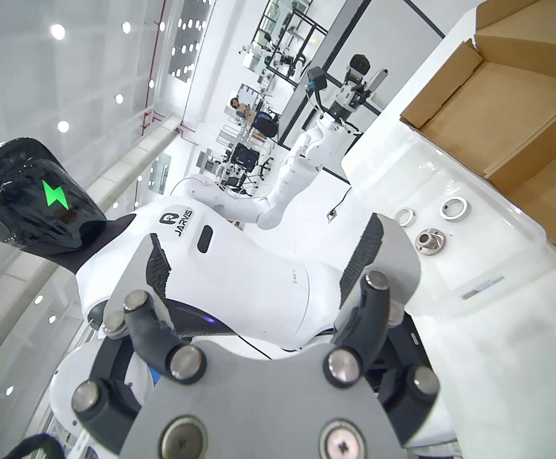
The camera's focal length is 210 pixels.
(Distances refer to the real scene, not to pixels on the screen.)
What's the as-the-crow-flies distance from pixel (161, 109) to pixel (478, 72)?
approx 5.649 m
How far from the camera would you say pixel (161, 109) is?
It's roughly 4.706 m from the lens.
Please tell me whether pixel (301, 313) or pixel (445, 47) is farther from the camera.
Pixel (445, 47).
Does pixel (140, 64) appear deeper in the image than pixel (449, 122)?
Yep
Pixel (94, 138) — depth?
Around 3.700 m.
